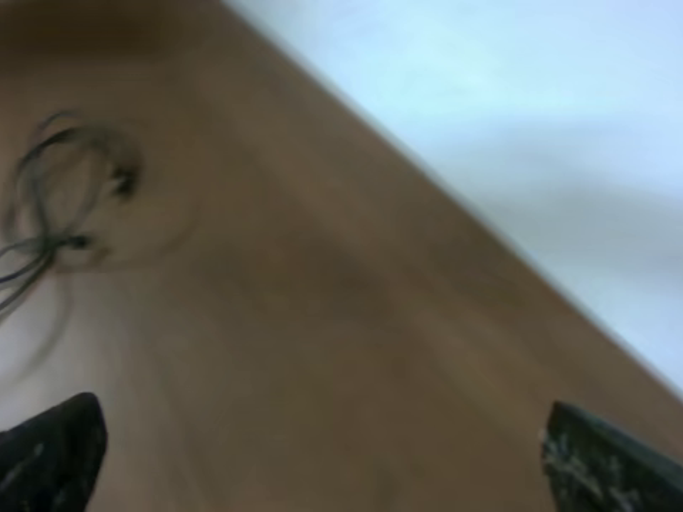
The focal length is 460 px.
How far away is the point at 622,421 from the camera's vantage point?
1.343ft

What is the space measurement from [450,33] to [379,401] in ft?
1.151

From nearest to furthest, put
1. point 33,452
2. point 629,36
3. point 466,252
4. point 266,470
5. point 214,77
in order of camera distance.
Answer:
point 33,452, point 629,36, point 266,470, point 466,252, point 214,77

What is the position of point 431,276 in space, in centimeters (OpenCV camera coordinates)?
(9.5, 2.2, 49.3)

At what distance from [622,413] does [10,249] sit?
65.2 cm

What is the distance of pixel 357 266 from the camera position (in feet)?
1.640

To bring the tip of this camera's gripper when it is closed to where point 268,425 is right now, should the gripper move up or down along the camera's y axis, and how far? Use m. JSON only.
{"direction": "down", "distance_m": 0.116}

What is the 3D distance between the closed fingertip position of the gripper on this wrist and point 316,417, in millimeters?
334

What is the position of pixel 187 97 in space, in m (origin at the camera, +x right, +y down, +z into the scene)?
(-0.226, -0.232, 0.667)

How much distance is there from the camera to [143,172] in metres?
0.580

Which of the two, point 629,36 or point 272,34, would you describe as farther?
point 272,34

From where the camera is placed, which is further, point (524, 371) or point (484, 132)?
point (484, 132)

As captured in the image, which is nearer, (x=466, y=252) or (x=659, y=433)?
(x=659, y=433)

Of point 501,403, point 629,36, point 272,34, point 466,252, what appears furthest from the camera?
point 272,34

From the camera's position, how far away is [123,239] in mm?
521

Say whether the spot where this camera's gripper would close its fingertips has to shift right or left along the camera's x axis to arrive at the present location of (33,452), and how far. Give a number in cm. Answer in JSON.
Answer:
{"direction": "left", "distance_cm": 4.6}

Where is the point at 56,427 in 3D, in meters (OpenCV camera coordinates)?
(-0.048, 0.029, 0.076)

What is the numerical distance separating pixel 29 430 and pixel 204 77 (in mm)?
707

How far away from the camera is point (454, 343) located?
0.450 metres

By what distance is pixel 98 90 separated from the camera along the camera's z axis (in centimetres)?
67.9

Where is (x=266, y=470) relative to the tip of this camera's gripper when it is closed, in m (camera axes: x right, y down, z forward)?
(-0.060, 0.145, 0.291)

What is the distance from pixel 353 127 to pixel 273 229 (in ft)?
0.652

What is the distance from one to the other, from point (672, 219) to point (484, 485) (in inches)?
9.99

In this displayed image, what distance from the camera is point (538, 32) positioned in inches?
14.31

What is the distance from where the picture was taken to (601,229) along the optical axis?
1.338 ft

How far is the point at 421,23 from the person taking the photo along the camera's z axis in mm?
463

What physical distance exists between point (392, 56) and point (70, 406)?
0.523 m
